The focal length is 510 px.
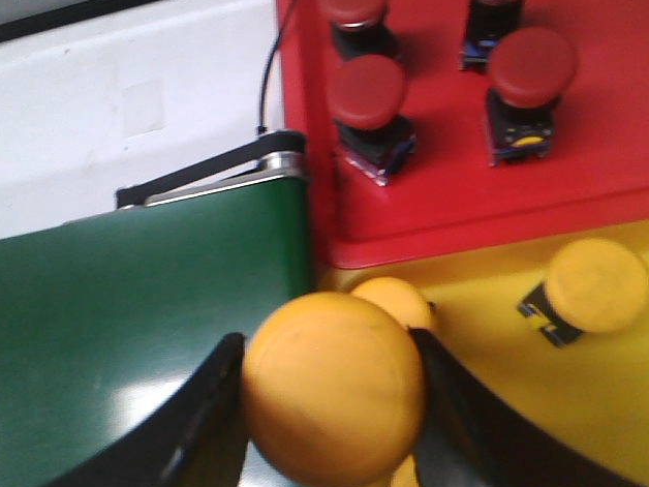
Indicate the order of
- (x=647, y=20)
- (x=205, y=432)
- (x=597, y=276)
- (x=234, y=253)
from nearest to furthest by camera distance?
(x=205, y=432)
(x=597, y=276)
(x=234, y=253)
(x=647, y=20)

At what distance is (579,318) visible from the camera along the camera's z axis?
0.647ft

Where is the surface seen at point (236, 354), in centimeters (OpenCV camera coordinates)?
(-1.7, 2.2, 10.1)

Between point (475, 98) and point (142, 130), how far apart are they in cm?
22.4

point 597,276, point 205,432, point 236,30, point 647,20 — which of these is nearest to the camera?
point 205,432

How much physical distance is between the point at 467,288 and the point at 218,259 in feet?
0.442

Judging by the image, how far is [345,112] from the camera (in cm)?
24.0

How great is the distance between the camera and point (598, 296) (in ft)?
0.645

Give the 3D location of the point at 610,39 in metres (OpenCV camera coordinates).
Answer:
(0.170, -0.121, 0.302)

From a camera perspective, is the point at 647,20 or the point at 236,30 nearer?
the point at 647,20

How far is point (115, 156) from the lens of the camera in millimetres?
353

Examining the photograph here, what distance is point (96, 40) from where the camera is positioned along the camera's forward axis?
15.16 inches

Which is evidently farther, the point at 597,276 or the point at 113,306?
the point at 113,306

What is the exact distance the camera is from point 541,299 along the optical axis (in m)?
0.235

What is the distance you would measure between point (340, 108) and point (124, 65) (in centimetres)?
21.4

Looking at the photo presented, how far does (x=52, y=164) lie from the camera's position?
362 millimetres

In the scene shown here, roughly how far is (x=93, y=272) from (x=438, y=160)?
19.9 centimetres

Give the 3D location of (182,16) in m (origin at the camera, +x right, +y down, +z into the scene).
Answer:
(-0.105, -0.168, 0.376)

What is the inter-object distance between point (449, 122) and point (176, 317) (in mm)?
193

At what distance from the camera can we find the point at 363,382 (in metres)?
0.092

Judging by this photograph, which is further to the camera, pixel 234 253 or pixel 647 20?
pixel 647 20

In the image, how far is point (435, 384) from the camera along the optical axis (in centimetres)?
9.0

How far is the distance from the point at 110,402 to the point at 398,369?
185mm
